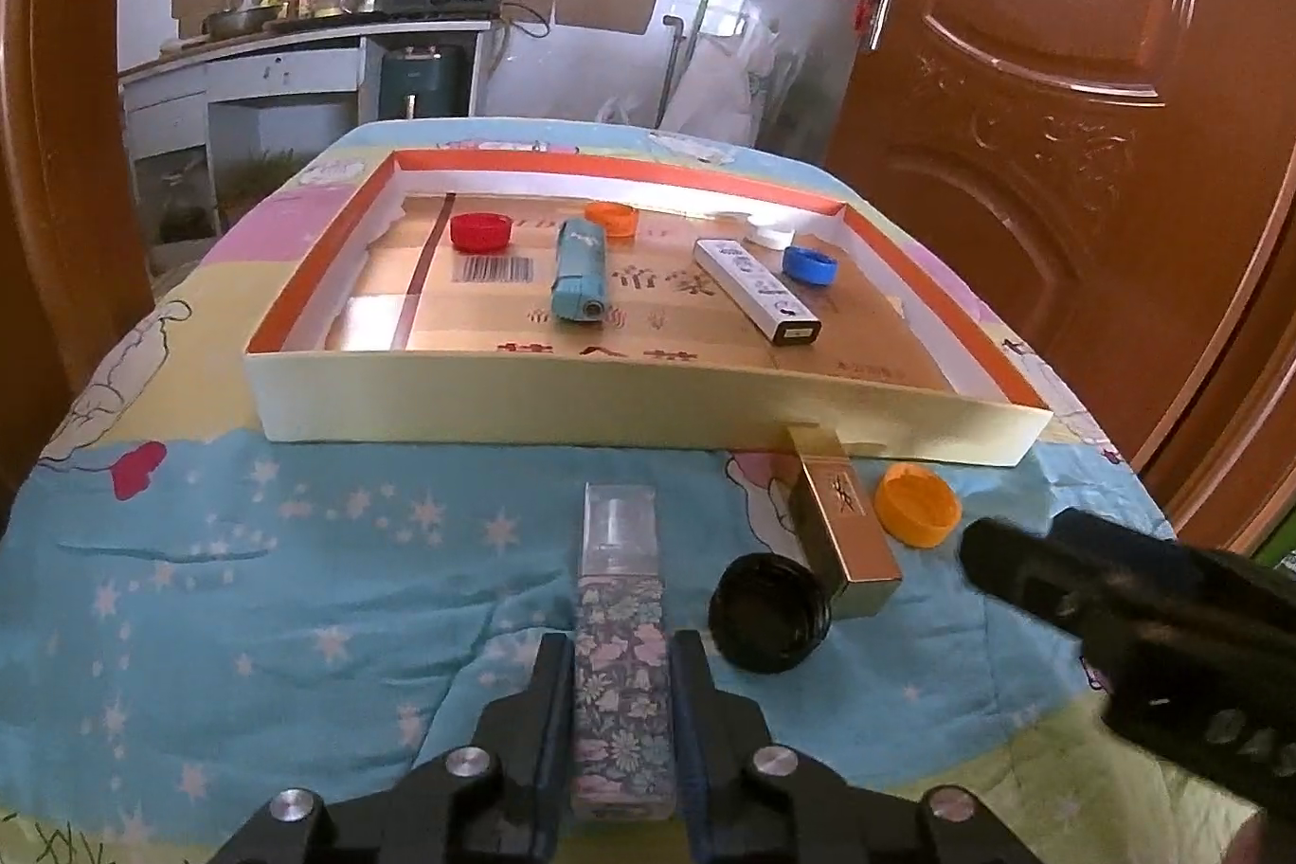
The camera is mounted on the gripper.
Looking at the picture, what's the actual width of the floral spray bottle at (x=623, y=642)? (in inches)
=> Best guess: 0.7 in.
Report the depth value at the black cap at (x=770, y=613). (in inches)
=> Depth: 5.5 in.
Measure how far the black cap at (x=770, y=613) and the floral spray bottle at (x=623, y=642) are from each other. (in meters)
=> About 0.043 m, straight-line.
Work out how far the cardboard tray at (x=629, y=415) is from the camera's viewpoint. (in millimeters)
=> Roughly 172 mm.
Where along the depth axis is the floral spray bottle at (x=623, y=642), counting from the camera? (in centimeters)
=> Looks like 11.5 cm.
